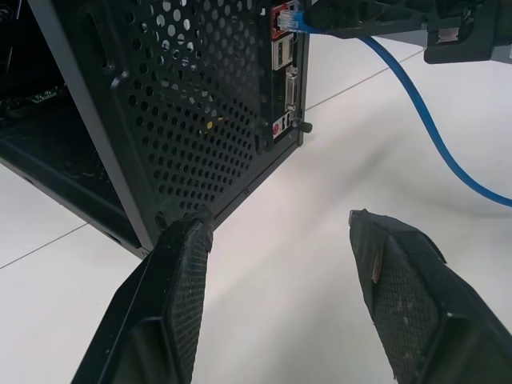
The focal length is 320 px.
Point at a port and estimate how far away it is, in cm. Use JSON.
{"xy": [282, 47], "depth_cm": 23.4}
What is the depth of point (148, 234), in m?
0.192
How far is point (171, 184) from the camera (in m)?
0.191
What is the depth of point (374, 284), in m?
0.083
